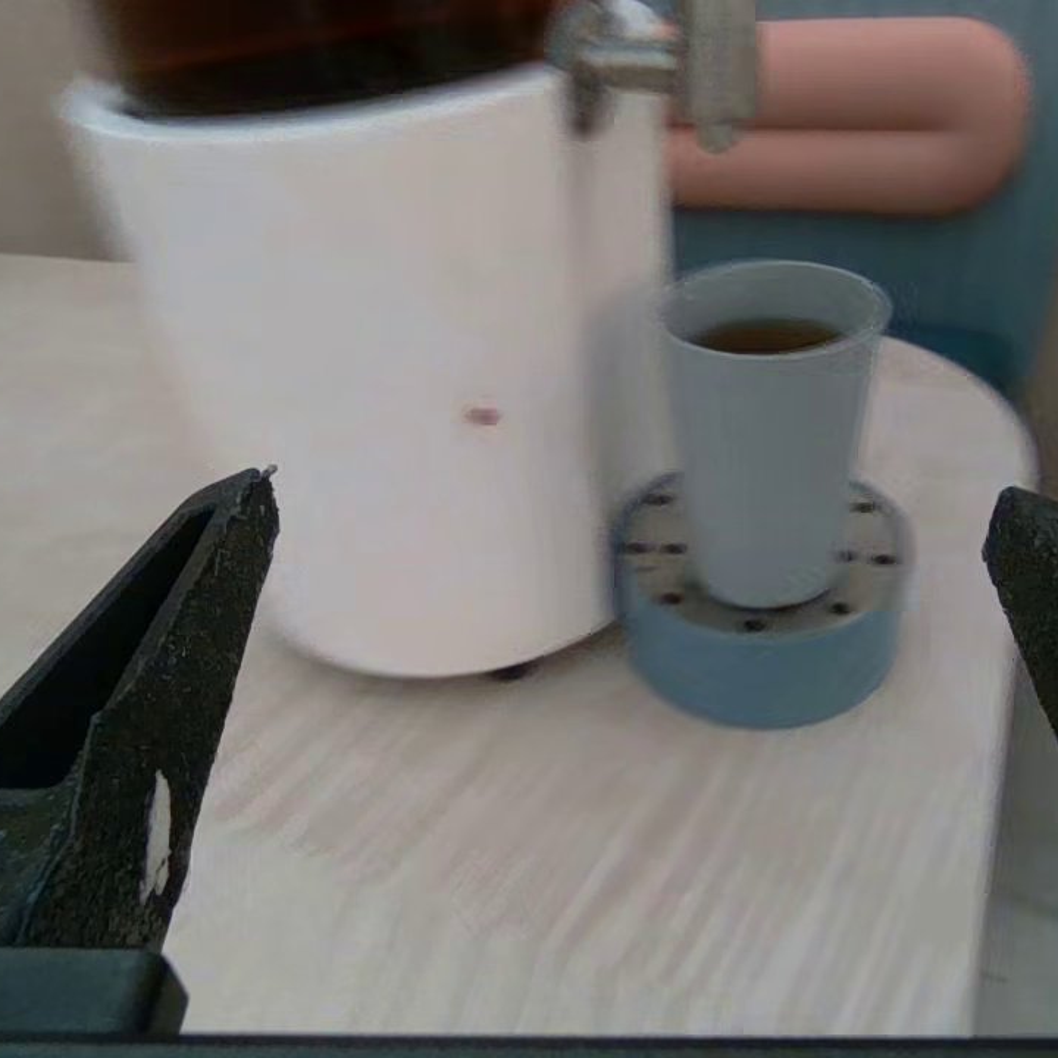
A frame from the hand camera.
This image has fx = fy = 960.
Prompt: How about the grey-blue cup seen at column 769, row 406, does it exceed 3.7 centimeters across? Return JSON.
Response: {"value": true}

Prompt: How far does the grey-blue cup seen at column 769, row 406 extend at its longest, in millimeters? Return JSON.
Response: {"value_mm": 131}

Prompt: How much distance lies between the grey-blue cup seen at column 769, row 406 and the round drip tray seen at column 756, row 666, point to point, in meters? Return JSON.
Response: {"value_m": 0.106}

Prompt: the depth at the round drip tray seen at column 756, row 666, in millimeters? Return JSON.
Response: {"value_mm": 371}

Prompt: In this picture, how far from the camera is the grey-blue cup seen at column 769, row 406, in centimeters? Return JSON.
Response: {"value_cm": 32.2}

